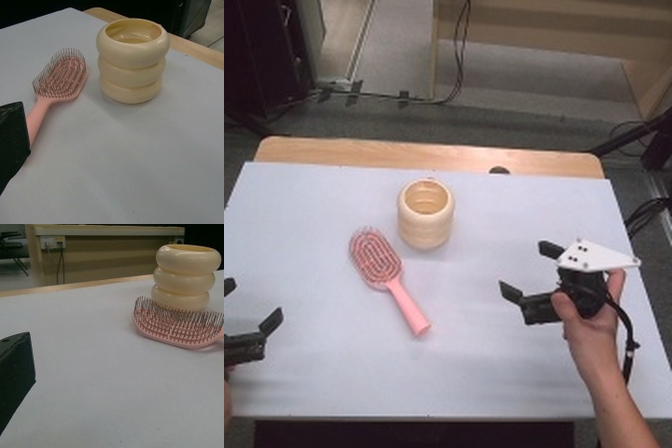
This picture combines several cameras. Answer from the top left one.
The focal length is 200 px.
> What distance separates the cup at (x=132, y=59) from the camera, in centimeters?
25.7 cm.
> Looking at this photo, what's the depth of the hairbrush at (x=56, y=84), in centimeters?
34.1 cm.
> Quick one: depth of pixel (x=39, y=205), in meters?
0.214 m.
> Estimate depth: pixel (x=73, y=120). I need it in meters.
0.298 m.
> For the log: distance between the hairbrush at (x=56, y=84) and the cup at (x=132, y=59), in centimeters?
14.7 cm.
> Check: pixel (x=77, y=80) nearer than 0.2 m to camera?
No.
